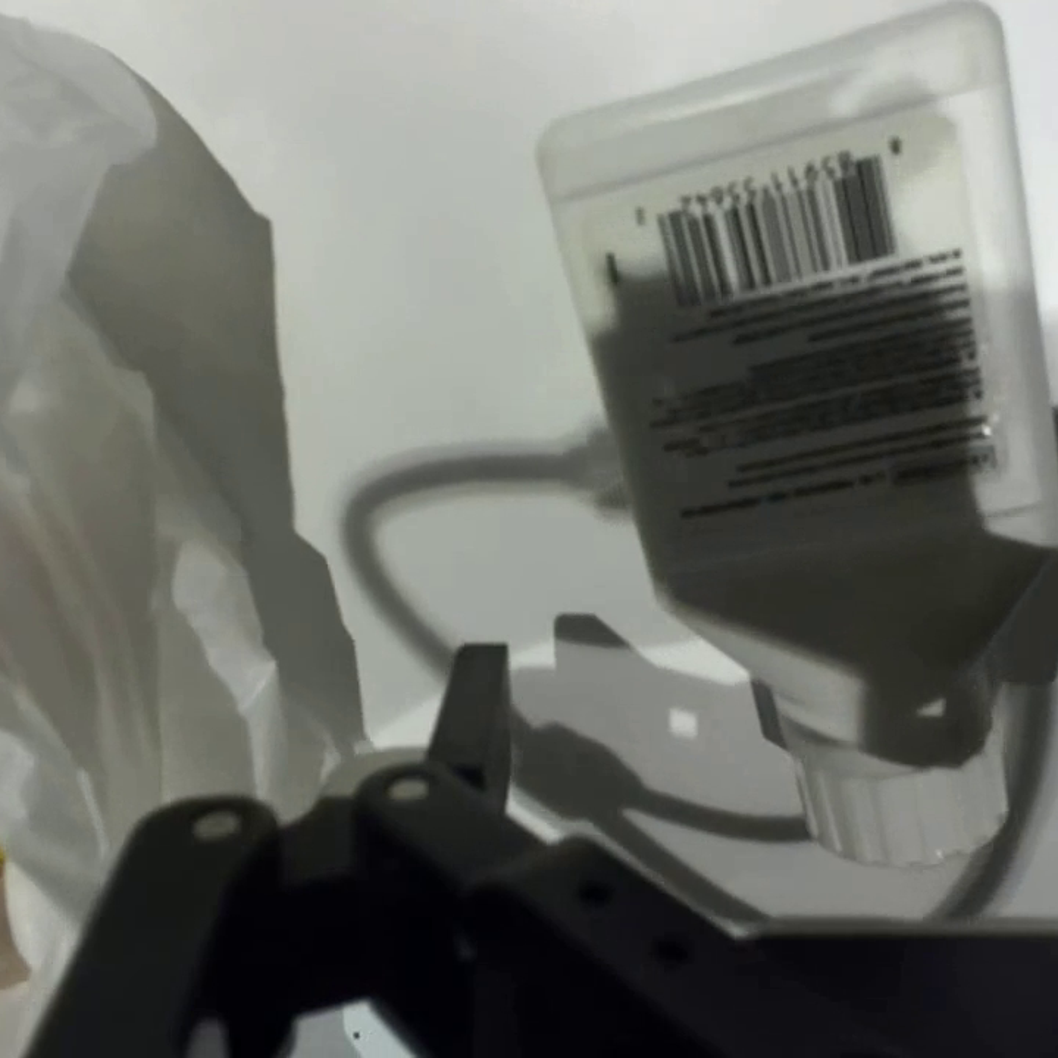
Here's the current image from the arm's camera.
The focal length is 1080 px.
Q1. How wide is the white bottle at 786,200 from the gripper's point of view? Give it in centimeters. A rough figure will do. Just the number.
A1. 5

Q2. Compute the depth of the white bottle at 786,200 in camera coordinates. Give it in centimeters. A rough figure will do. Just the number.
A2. 13

